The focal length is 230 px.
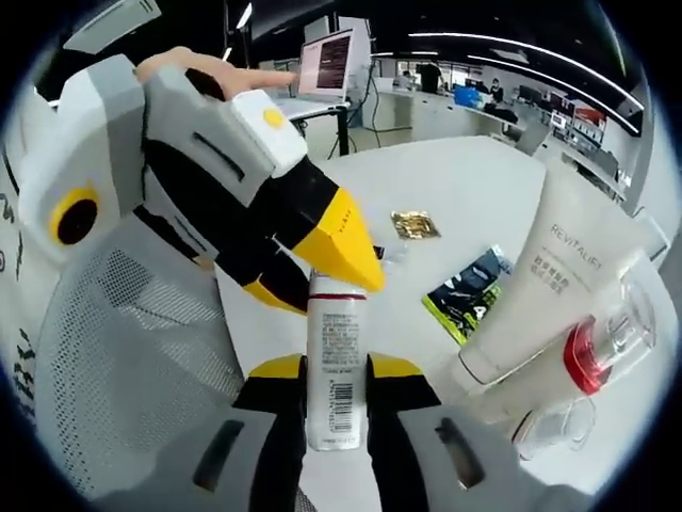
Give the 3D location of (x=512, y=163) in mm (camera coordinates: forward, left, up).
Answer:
(540, -585, 312)

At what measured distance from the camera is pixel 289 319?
0.229m

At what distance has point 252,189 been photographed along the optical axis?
0.069m

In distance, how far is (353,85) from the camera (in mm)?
3082

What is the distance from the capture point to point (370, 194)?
15.60 inches

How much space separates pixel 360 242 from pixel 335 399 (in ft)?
0.238

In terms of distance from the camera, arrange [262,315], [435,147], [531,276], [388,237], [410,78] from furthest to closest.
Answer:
[410,78], [435,147], [388,237], [262,315], [531,276]

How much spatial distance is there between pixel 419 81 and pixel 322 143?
3.327 m

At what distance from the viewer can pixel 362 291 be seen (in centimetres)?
10.7

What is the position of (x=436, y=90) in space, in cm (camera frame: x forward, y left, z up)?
(312.1, -188.0, 317.0)

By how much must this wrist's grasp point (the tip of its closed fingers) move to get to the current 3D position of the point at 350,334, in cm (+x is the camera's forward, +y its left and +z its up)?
(-2.8, 0.6, 2.0)

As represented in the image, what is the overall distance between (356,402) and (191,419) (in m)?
0.166

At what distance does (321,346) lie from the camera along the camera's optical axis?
9.7 centimetres

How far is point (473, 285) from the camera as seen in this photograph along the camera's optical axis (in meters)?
0.234

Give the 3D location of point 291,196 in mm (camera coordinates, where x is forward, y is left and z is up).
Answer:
(72, 15, 20)

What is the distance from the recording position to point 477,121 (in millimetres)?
1846

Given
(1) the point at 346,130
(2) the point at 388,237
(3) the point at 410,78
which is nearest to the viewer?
(2) the point at 388,237

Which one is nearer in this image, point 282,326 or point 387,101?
point 282,326

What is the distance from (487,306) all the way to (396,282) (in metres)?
0.113

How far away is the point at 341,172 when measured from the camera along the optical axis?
18.78 inches

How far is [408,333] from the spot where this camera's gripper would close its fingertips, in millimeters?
100

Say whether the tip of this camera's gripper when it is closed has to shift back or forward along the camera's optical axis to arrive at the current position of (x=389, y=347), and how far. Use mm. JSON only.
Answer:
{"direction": "forward", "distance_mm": 71}

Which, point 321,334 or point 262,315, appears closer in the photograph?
point 321,334

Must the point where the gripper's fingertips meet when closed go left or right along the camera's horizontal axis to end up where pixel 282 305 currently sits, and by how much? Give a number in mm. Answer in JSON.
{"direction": "left", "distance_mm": 41}

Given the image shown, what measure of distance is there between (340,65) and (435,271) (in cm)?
58.5

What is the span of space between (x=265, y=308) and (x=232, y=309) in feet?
0.141

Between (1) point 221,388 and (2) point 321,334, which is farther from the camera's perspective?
(1) point 221,388
